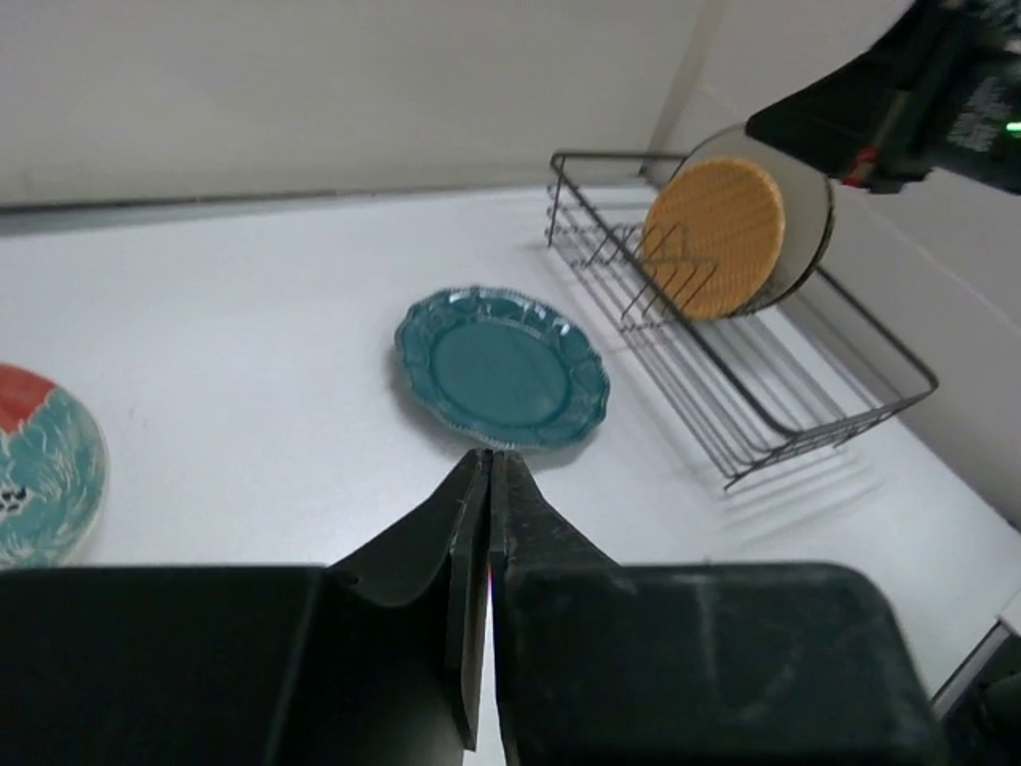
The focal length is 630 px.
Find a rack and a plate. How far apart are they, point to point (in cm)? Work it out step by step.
Rack: pixel (795, 406), depth ≈ 69.6 cm
Plate: pixel (504, 371), depth ≈ 58.6 cm
Gap in the image plane ≈ 32.5 cm
Depth gap = 69.6 − 58.6 = 11.0 cm
Straight-line distance = √(gap in the image plane² + depth gap²) = √(32.5² + 11.0²) = 34.3 cm
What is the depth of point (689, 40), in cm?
85.8
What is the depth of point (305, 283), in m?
0.591
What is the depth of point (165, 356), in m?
0.492
